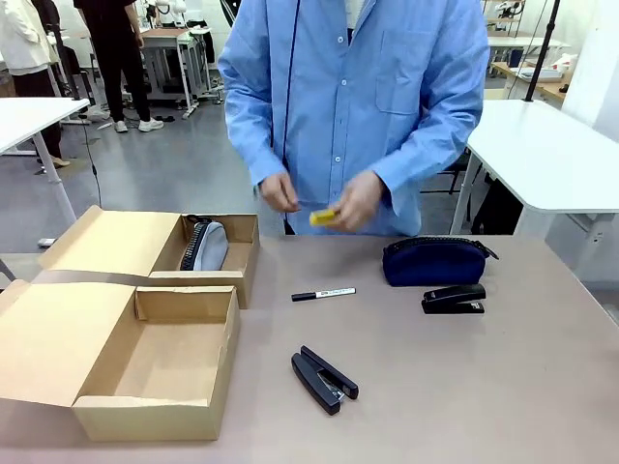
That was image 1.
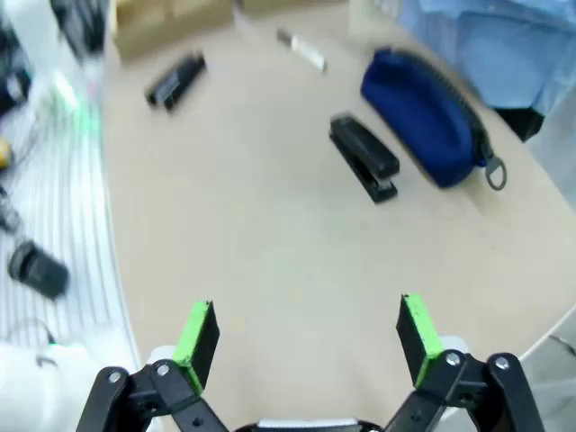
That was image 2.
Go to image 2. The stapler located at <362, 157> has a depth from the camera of 14 inches.
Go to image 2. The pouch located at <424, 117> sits 14 inches from the camera.
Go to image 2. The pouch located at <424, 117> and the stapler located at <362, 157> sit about 4 inches from each other.
